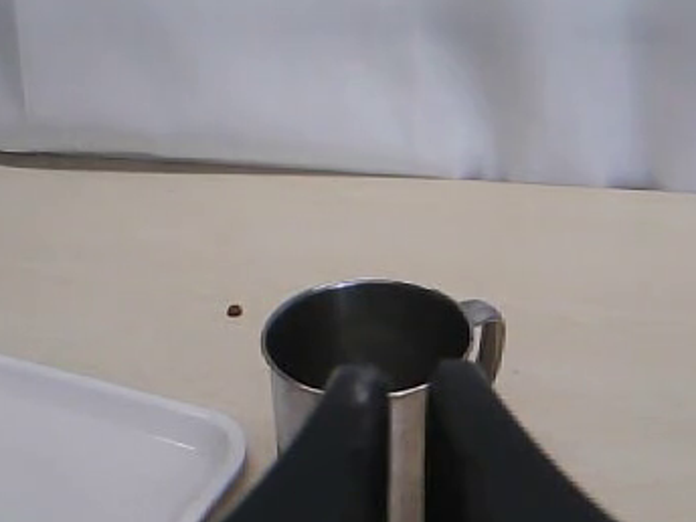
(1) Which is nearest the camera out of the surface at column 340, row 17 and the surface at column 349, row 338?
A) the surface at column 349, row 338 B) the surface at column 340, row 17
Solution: A) the surface at column 349, row 338
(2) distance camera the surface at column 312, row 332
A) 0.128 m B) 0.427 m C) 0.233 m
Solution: B) 0.427 m
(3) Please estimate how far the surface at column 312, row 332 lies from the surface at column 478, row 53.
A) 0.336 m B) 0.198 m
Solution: A) 0.336 m
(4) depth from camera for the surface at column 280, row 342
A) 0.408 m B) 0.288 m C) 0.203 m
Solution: A) 0.408 m
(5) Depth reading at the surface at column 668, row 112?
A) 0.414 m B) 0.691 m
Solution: B) 0.691 m
